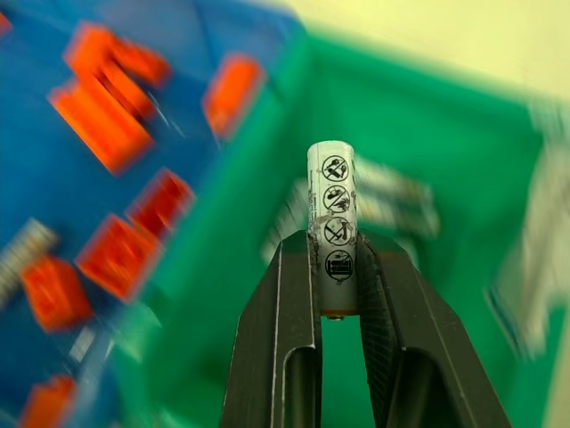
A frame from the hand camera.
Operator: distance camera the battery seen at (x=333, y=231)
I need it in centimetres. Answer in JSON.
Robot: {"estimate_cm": 9.1}
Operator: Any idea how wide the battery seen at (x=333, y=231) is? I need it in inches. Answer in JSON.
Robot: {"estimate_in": 0.5}
